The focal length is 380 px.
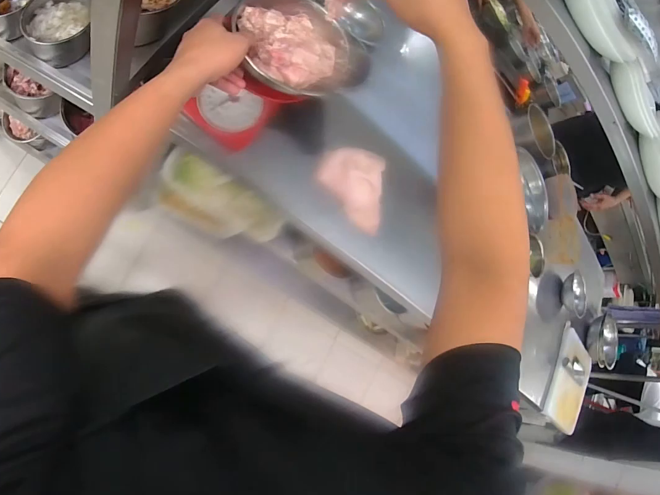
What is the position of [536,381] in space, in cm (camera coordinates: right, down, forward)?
(71.7, 43.6, 109.6)

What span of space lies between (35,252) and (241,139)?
43.5 centimetres

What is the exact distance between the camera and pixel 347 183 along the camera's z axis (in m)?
0.68

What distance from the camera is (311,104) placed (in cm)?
65.3

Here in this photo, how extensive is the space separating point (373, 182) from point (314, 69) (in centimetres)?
28.2

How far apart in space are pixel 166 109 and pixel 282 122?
339 millimetres

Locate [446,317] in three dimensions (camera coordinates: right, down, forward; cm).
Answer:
(10.1, 5.8, 31.1)

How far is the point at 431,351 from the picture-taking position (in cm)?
30.6

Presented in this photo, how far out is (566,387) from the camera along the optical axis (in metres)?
1.19

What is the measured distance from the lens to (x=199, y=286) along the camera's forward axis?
1340 mm

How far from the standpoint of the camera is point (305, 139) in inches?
25.34

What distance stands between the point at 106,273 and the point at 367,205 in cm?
108.9

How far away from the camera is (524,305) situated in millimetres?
309

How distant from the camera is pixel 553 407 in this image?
1127 mm

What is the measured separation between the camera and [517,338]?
0.30 m

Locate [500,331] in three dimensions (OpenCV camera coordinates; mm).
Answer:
(147, 68, 295)
